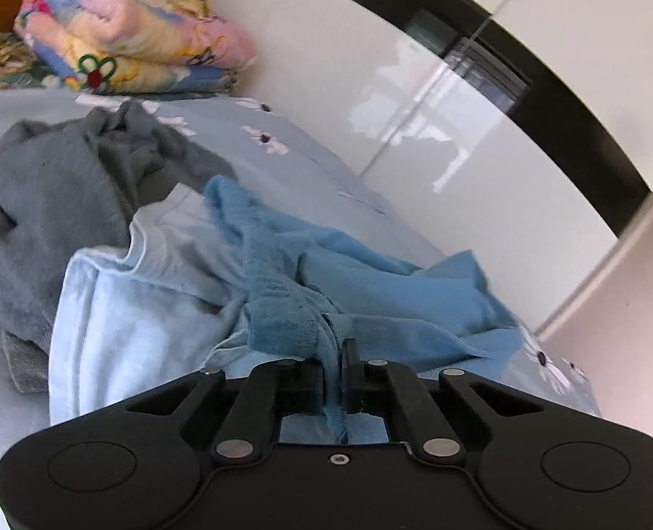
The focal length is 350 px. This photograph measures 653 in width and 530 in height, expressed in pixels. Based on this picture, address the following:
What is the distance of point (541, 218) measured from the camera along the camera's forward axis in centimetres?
121.1

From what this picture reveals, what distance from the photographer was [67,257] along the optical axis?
12.7 centimetres

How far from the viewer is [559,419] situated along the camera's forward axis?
59mm

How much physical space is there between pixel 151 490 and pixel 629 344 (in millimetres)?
2875

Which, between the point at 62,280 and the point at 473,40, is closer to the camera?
the point at 62,280

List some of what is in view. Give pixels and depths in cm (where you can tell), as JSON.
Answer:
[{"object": "grey sweater", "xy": [51, 190], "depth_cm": 13.6}, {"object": "blue fleece garment", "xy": [364, 275]}, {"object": "pale blue shirt", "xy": [136, 304], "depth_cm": 14.5}]

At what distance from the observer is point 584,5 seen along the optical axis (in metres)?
0.836

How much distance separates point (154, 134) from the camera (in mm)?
320

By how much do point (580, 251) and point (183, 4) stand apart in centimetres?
165.0

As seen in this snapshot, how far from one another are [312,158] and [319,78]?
21.36 inches

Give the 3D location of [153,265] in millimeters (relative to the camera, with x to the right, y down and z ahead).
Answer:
(-81, 1, 152)

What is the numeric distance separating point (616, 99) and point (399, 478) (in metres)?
1.629

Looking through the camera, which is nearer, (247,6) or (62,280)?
(62,280)

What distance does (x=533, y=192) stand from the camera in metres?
1.184

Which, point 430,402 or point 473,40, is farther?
point 473,40

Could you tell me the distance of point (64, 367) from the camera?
4.76 inches

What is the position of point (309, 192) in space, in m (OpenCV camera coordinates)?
(-0.034, -0.141, 0.679)

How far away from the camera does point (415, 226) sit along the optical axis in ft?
4.370
